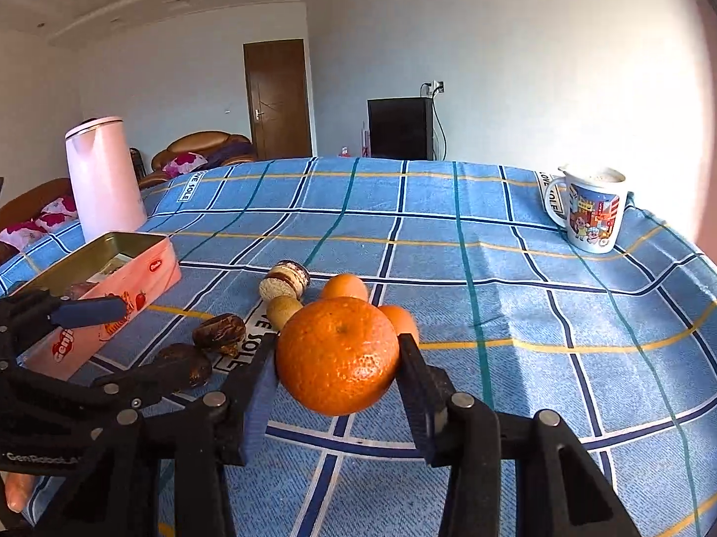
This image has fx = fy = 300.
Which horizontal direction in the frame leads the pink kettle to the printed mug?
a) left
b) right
b) right
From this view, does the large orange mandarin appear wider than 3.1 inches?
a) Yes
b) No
b) No
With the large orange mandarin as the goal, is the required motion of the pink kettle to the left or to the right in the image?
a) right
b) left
a) right
